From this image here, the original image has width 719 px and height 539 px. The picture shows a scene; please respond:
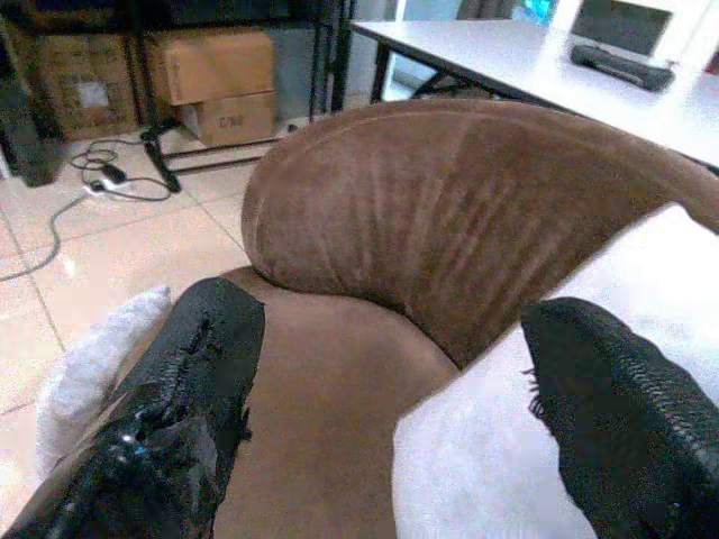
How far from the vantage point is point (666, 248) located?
0.366 meters

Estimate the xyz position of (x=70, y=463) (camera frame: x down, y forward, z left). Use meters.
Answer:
(0.025, 0.058, 0.037)

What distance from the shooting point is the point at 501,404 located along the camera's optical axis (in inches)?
14.98

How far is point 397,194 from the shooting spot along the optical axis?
27.82 inches

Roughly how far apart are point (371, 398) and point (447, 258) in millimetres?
232

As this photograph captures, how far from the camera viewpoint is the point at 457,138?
26.79 inches

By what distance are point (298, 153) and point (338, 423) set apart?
0.402 metres

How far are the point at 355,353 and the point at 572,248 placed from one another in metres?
0.332

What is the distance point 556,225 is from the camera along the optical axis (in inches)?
22.86

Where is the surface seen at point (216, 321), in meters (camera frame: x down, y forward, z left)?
(0.010, 0.080, 0.025)

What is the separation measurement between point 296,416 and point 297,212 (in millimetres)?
308

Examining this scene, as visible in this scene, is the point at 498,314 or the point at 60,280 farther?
the point at 60,280

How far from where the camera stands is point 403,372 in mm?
676

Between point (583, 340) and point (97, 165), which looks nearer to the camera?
point (583, 340)

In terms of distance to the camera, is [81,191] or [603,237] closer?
[603,237]

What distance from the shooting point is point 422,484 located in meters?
0.435

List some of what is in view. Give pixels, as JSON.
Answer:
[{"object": "pillow", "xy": [529, 450]}]

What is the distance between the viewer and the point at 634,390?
0.068m
